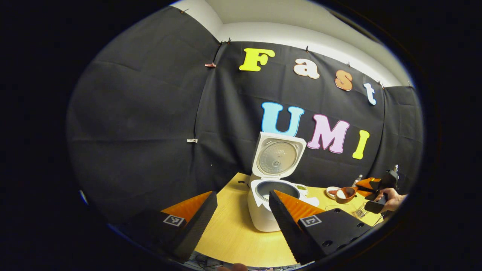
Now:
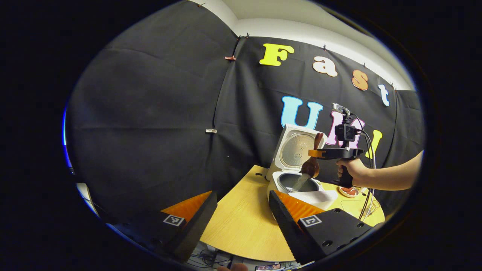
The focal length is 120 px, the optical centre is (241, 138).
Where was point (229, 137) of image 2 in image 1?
[211, 146]
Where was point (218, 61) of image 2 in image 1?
[198, 69]
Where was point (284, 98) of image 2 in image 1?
[264, 104]
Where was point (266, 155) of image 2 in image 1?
[249, 162]
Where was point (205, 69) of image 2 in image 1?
[184, 78]
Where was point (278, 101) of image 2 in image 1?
[258, 108]
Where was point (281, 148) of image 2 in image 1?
[258, 157]
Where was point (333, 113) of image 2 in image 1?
[316, 116]
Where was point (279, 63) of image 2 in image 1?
[259, 68]
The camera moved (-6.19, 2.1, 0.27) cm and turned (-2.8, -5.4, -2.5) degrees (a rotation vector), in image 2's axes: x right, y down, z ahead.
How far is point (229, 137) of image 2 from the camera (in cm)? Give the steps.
In image 1: (211, 146)
Lens distortion: small
Without the rotation = (211, 146) rotated by (2.8, 5.4, 2.5) degrees = (223, 139)
Parallax in x = 223 - 229 = -6 px, too small to triangulate
Depth ≈ 100.9 cm
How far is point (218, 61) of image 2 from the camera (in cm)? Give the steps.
In image 1: (198, 69)
Lens distortion: too large to triangulate
Depth ≈ 77.3 cm
